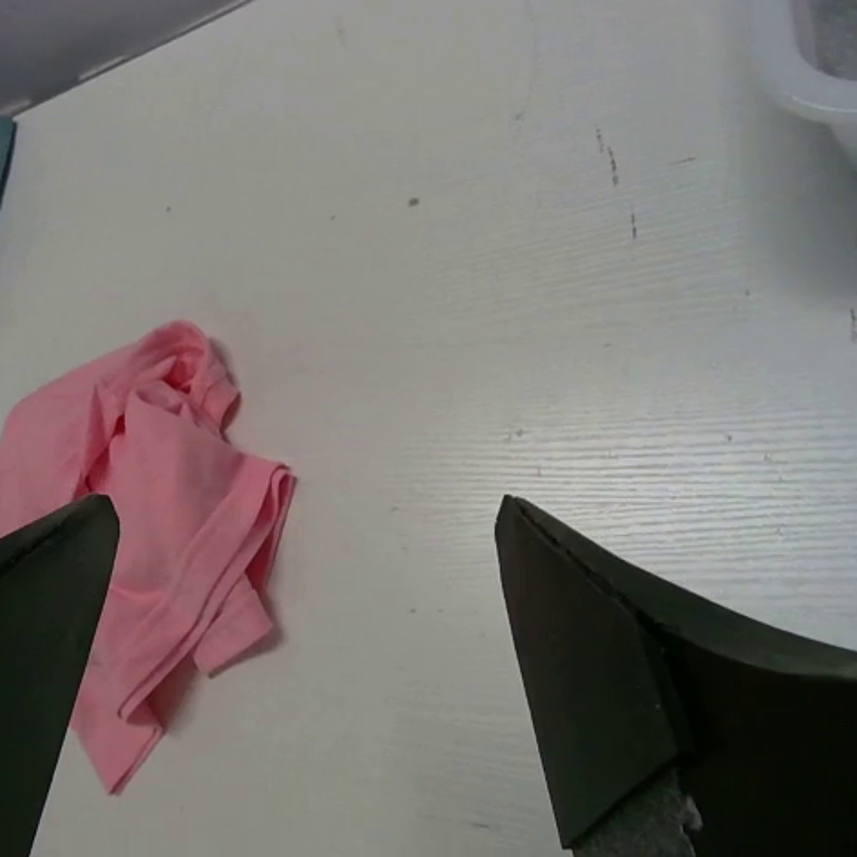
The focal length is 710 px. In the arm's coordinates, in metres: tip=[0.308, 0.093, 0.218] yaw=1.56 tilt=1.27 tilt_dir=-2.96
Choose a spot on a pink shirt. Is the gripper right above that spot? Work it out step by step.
Pink shirt: pixel (183, 513)
Spot straight below the gripper: (560, 600)
Offset right in the image ≈ -0.182 m
Offset up in the image ≈ 0.049 m
Image right, in the arm's axes = (cos(yaw), sin(yaw)) = (cos(1.56), sin(1.56)) = (0.011, 1.000)
Image up, in the arm's axes = (-sin(yaw), cos(yaw)) = (-1.000, 0.011)
Move = offset right * image right + offset up * image up = -0.182 * (0.011, 1.000) + 0.049 * (-1.000, 0.011) = (-0.051, -0.181) m
New position = tip + move = (0.308, 0.093) + (-0.051, -0.181) = (0.257, -0.088) m
Length of the move = sqrt((-0.051)^2 + (-0.181)^2) = 0.188 m
Lined up (within 0.02 m)? 0.188 >= 0.02, so no
